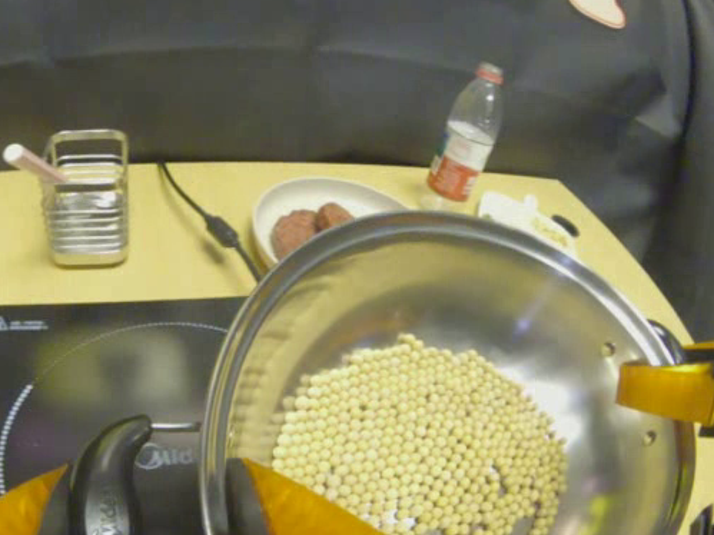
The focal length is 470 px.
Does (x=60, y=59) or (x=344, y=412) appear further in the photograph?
(x=60, y=59)

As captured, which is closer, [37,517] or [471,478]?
[37,517]

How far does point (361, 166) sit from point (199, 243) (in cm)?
31.4

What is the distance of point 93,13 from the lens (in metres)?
0.36

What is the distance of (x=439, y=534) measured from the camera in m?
0.21

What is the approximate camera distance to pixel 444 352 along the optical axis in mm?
295

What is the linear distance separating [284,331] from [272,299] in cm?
3.1

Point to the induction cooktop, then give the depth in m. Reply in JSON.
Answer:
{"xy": [45, 378], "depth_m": 0.231}

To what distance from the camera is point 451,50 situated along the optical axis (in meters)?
0.59

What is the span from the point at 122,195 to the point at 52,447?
0.26m

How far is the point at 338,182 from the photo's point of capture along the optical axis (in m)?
0.57

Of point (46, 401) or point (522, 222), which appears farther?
point (522, 222)

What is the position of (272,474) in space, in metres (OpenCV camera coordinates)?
(-0.021, 0.076, 0.135)

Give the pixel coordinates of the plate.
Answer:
(312, 203)

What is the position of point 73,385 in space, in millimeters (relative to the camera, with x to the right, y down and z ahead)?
(-170, 88, 236)

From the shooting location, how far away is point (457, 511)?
22.1 centimetres

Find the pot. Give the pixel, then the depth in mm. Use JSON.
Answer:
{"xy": [447, 408], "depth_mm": 268}

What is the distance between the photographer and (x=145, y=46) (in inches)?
16.29

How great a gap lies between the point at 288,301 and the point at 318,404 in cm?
7.5

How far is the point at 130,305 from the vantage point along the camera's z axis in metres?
0.30
